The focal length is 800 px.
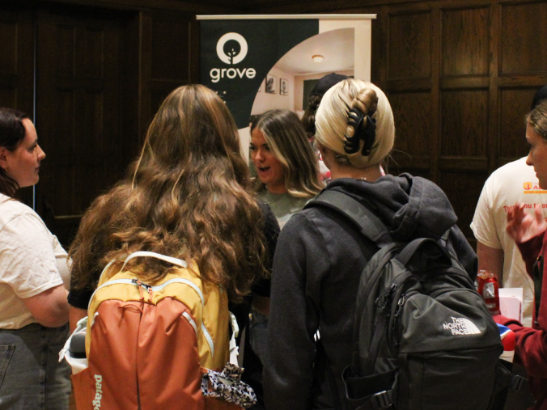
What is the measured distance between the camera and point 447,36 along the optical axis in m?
5.97

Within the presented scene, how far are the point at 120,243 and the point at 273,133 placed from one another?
3.92 feet

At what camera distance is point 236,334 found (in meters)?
1.71

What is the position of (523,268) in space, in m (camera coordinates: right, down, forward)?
(0.92, 0.23, 2.92)

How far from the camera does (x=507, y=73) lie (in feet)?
18.6

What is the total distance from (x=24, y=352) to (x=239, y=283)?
85 cm

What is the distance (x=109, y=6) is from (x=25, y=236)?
4.62m

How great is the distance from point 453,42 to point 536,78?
0.72 meters

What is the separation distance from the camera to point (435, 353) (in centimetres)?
141

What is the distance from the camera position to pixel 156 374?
1.51 meters

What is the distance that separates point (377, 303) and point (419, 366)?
0.44ft

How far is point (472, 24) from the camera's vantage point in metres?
5.84

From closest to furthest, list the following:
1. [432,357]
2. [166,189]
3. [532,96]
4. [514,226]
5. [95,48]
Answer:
[432,357], [166,189], [514,226], [532,96], [95,48]

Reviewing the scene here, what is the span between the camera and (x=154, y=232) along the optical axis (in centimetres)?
165

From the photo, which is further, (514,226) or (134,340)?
(514,226)

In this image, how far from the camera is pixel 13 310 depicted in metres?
2.21

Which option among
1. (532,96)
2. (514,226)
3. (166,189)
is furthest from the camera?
(532,96)

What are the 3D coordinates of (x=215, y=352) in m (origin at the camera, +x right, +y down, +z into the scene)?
(-0.12, 0.30, 1.62)

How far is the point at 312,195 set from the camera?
2805mm

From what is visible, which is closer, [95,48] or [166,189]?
[166,189]

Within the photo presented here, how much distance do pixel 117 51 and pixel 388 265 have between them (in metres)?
5.63

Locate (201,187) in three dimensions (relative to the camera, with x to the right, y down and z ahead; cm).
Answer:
(-15, -4, 170)

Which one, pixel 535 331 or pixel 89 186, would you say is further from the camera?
pixel 89 186
